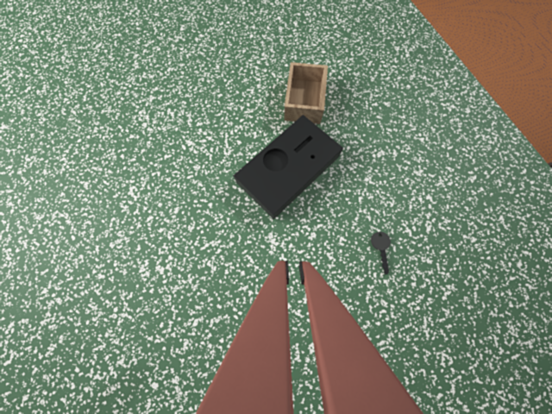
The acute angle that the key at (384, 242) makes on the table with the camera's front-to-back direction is 8 deg.
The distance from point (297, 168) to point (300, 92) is 4.9 in.
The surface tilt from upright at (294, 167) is 90 deg.
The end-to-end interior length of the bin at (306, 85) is 2.4 in.
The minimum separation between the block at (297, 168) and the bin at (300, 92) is 0.2 in.
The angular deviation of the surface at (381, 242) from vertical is 90 deg.
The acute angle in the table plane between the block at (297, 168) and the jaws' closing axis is 46 deg.
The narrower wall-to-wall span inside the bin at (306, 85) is 1.6 in.
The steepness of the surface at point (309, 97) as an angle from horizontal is 0 deg.
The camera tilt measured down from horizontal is 74 deg.
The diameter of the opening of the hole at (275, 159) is 1.1 in.
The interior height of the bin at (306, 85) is 0.9 in.
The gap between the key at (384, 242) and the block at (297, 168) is 3.6 in.
